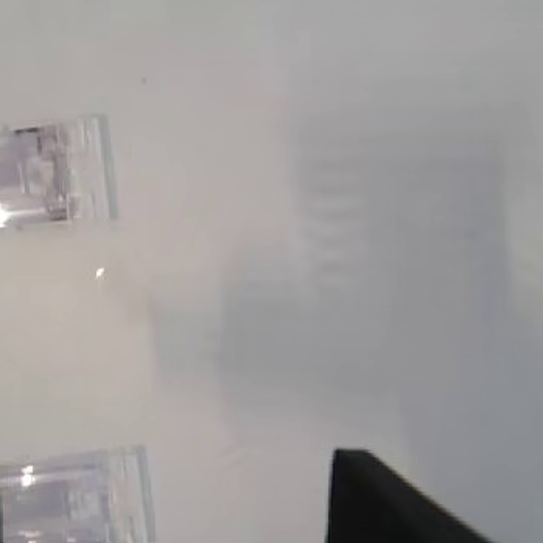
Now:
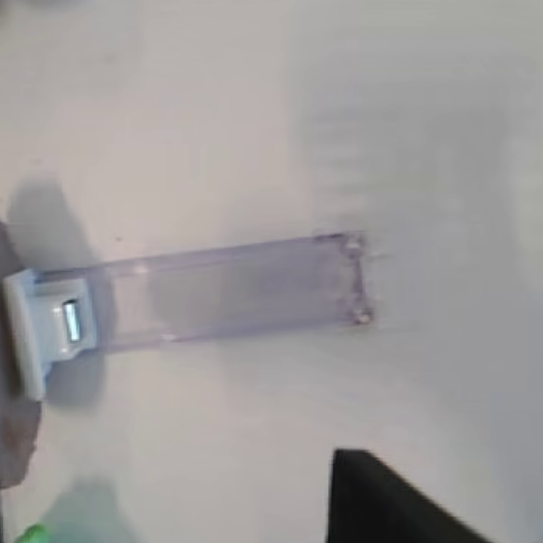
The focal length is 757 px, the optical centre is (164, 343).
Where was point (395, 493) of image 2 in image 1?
on the gripper
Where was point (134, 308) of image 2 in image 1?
out of view
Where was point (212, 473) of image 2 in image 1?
out of view
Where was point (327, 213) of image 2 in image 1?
[29, 112]
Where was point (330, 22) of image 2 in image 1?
out of view
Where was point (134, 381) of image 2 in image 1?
out of view
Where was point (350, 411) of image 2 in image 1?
[57, 315]
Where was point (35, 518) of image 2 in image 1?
out of view
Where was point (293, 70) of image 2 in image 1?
out of view
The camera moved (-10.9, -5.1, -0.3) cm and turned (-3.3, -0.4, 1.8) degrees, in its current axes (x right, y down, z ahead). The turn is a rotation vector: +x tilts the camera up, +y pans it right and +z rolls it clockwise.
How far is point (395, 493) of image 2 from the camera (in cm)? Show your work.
In image 1: it moves with the camera, so can't triangulate
Depth ≈ 10.1 cm
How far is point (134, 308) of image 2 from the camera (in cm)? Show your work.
In image 1: out of view, so can't triangulate
Depth ≈ 28.4 cm
